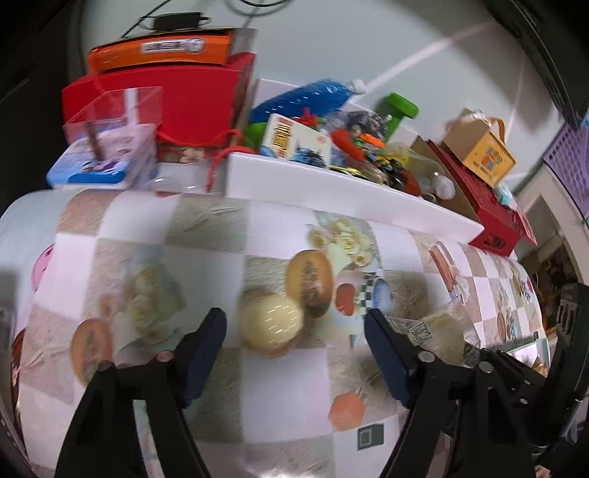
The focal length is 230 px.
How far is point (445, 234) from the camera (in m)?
0.279
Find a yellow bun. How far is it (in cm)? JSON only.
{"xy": [272, 319], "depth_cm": 11.6}
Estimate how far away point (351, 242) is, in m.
0.199
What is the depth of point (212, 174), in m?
0.207
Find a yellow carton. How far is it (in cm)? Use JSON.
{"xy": [473, 141], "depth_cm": 36.1}
